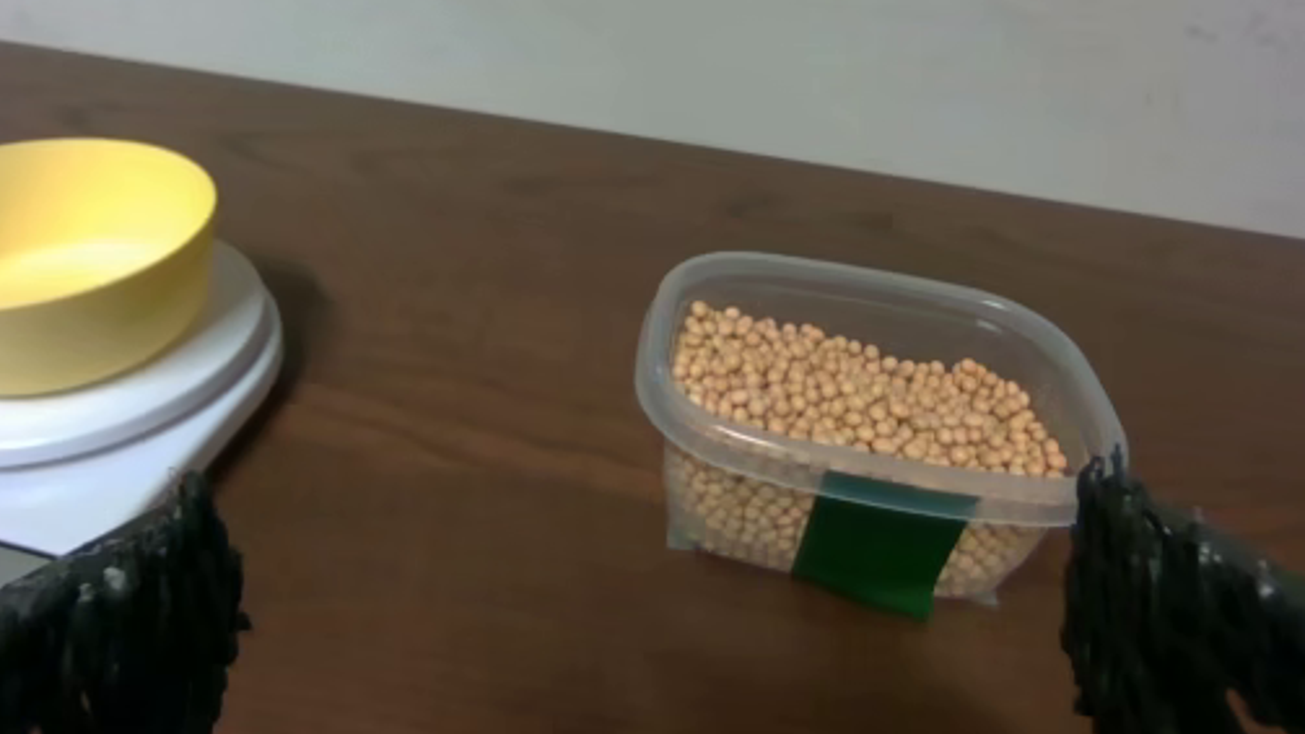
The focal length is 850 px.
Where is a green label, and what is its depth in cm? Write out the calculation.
Pixel: (878, 551)
Opposite edges: (809, 514), (945, 559)
Size in pixels = √((945 - 809)² + (559 - 514)²) = 143 px
Real size ≈ 4.6 cm
Depth = focal length · real size / size in pixels = 850 · 4.6 / 143 = 27.3 cm
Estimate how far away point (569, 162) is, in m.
0.56
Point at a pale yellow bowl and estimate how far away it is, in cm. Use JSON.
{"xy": [16, 258], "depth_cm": 31.6}
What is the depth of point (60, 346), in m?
0.26
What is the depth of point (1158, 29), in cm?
53.1
